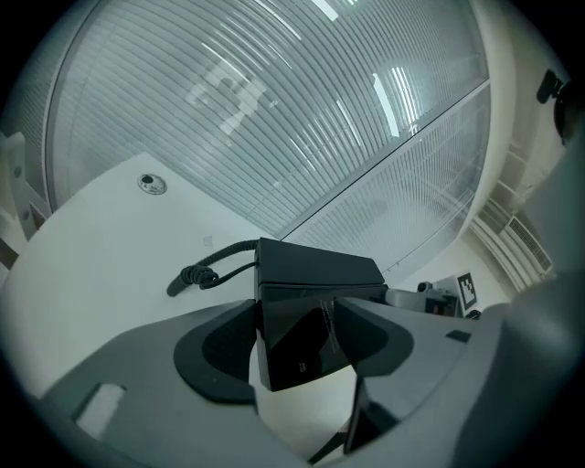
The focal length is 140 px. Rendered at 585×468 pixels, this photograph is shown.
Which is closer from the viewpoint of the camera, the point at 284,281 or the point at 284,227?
the point at 284,281

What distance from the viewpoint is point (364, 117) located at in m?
0.32

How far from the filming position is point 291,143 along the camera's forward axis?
0.35 meters

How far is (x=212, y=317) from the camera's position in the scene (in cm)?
6.2

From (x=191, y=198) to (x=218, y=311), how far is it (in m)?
0.32

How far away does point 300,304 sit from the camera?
104 mm

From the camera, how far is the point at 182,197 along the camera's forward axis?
0.865ft

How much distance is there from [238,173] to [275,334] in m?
0.41

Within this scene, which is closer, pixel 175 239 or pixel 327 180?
pixel 175 239

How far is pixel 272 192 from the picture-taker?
1.448 feet

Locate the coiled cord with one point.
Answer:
[203, 273]

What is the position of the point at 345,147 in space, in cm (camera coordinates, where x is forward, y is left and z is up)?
(38.4, -16.8, 27.5)

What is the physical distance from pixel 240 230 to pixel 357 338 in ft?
1.23

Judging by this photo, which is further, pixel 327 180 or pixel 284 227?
pixel 284 227

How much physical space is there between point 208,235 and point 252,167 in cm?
22.8

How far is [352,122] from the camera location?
13.00 inches

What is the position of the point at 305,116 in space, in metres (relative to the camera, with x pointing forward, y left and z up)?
(0.303, -0.033, 0.313)

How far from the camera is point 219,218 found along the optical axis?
1.110 feet
